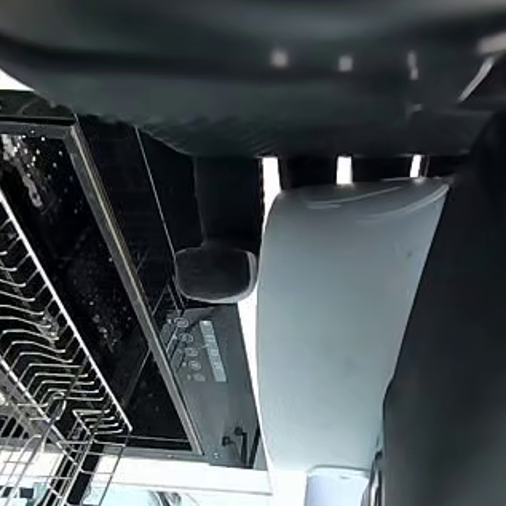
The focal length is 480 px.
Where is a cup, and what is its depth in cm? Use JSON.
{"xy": [336, 316], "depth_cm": 9.0}
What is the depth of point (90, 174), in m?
0.407
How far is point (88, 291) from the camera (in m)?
0.555
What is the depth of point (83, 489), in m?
0.688
